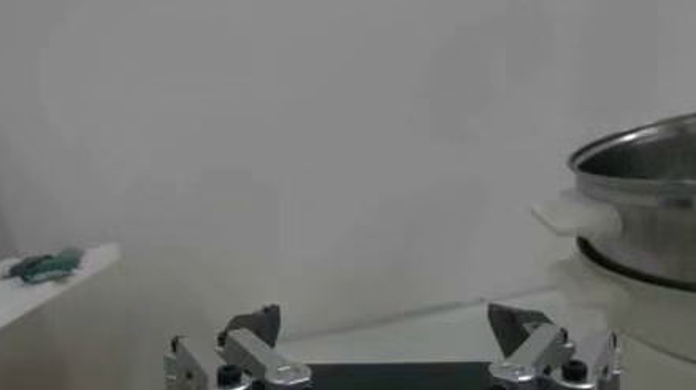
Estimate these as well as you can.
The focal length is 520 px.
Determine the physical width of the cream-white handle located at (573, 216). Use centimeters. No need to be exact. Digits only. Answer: 6
